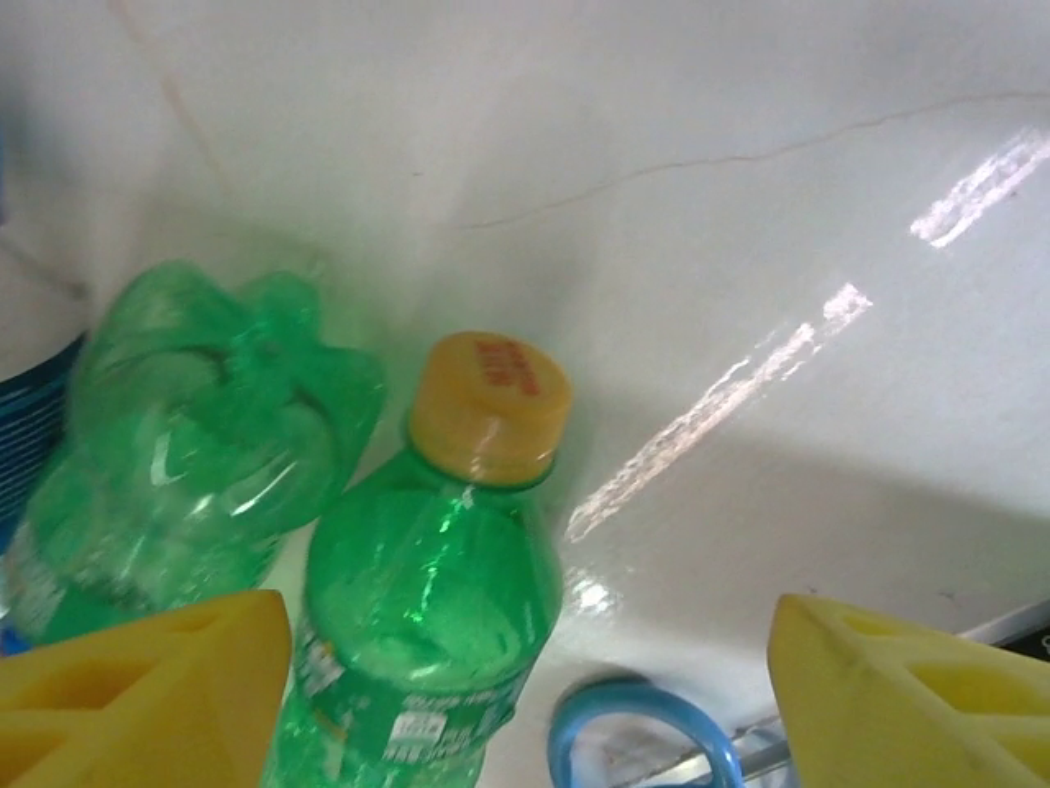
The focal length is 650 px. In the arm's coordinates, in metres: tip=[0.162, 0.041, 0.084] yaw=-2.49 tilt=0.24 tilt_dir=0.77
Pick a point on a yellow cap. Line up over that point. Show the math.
Yellow cap: pixel (489, 407)
Going straight down, the gripper lands at: (600, 395)
Offset right in the image ≈ -0.014 m
Offset up in the image ≈ 0.017 m
Image right, in the arm's axes = (cos(yaw), sin(yaw)) = (cos(-2.49), sin(-2.49)) = (-0.795, -0.606)
Image up, in the arm's axes = (-sin(yaw), cos(yaw)) = (0.606, -0.795)
Move = offset right · image right + offset up · image up = -0.014 · (-0.795, -0.606) + 0.017 · (0.606, -0.795) = (0.021, -0.005) m
Target = tip + move = (0.162, 0.041) + (0.021, -0.005) = (0.183, 0.036) m
Length of the move = √(0.021² + (-0.005)²) = 0.022 m
Lined up already (within 0.02 m)? 0.022 ≥ 0.02, so no
